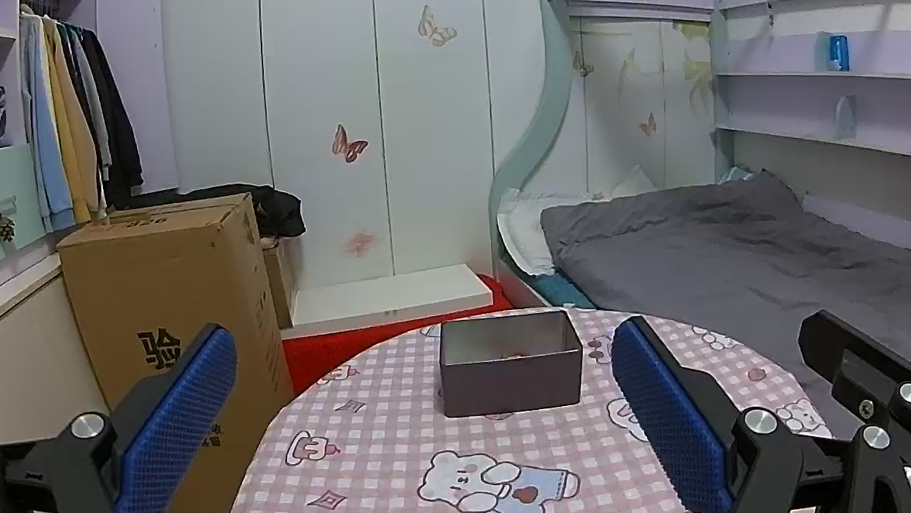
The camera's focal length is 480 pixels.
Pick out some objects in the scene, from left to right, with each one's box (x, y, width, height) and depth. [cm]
tan garment: [43, 18, 58, 204]; 100.0 cm
black jacket: [130, 184, 175, 53]; 134.8 cm
large cardboard box: [262, 237, 34, 92]; 131.8 cm
gray open box: [439, 310, 144, 108]; 42.7 cm
white pillow: [497, 189, 96, 88]; 160.2 cm
white pillow: [610, 165, 47, 34]; 178.7 cm

